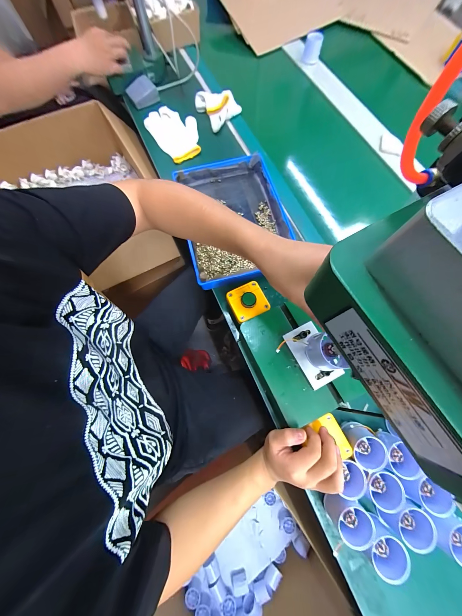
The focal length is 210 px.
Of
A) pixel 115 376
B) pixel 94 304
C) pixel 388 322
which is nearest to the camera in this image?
pixel 388 322

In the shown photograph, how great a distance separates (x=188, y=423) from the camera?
20.03 inches

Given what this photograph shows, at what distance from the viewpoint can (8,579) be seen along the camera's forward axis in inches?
5.51

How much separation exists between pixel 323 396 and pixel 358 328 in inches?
11.65

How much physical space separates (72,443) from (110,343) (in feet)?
0.620

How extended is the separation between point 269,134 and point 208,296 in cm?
113.4

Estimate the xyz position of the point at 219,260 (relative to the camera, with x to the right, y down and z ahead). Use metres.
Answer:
(-0.026, -0.109, 0.478)

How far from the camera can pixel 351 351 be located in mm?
116

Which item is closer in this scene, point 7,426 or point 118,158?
point 7,426

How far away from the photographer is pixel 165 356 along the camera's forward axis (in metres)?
0.562

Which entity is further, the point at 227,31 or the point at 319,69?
the point at 227,31

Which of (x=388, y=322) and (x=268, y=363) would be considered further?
(x=268, y=363)

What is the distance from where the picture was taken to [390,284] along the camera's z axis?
8.9cm

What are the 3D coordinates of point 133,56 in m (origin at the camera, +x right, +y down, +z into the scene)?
(-0.291, -0.747, 0.614)

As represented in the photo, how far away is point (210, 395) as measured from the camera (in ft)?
1.805

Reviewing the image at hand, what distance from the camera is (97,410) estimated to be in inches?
10.79

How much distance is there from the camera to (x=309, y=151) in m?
1.244

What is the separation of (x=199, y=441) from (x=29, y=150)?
3.569ft

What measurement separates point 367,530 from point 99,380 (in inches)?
18.03

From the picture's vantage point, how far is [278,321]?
14.95 inches

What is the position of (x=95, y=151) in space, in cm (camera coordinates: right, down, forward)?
(-48.8, -56.1, 74.3)

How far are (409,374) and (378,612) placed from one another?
510 millimetres

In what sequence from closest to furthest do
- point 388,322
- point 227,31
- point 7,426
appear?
point 388,322 → point 7,426 → point 227,31
